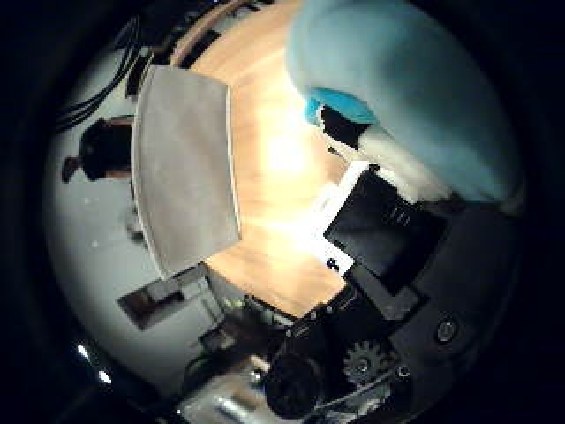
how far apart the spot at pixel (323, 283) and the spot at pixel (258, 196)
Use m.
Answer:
0.168 m
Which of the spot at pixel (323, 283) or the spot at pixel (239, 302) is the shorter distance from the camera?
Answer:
the spot at pixel (323, 283)
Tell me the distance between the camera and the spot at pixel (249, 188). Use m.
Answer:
0.214 m
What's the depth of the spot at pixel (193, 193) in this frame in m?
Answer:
0.170 m
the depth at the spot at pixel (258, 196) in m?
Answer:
0.208 m
